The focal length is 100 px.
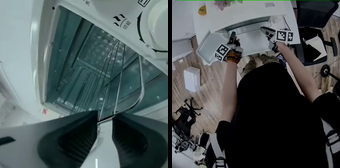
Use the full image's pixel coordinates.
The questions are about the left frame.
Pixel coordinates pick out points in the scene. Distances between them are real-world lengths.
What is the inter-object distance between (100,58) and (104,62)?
0.086 feet

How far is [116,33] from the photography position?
0.233 feet

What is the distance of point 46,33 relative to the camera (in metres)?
0.10

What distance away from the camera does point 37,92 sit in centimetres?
24.9

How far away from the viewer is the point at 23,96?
2.33 m

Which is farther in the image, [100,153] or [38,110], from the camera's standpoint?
[38,110]

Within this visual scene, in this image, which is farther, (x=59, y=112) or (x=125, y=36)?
(x=59, y=112)

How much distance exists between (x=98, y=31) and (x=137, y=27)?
0.30m

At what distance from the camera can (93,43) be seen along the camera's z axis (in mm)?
366

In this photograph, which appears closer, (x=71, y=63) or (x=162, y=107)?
(x=162, y=107)

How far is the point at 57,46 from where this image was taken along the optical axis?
14.3cm

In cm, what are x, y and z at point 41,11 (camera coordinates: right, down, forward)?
(-4.5, -6.7, 7.5)

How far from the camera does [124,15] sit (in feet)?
0.18

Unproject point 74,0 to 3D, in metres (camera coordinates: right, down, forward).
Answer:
(-0.011, -0.064, 0.059)

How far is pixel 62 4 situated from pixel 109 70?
0.41m

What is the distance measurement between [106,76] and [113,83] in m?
0.07

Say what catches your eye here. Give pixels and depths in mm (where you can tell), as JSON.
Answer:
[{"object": "toaster oven", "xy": [48, 12], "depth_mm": 80}, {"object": "wire rack", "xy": [123, 83]}]

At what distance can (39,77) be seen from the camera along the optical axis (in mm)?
184
